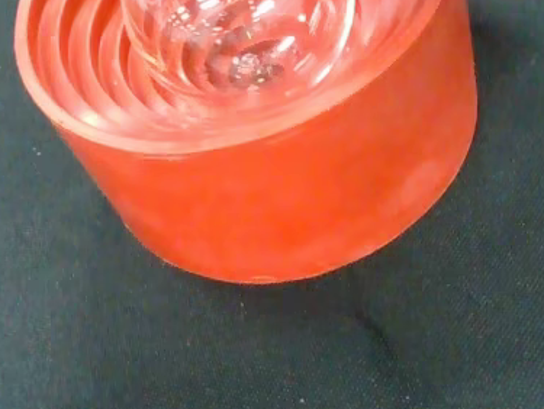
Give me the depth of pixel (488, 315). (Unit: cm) 18.0 cm, roughly.
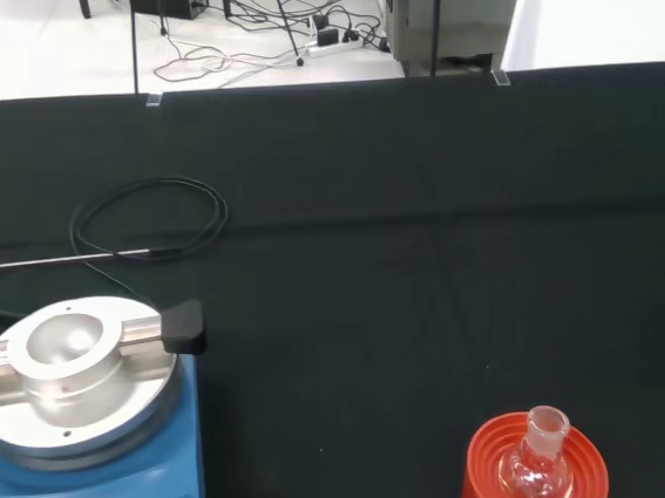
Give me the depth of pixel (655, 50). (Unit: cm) 146.4 cm, roughly.
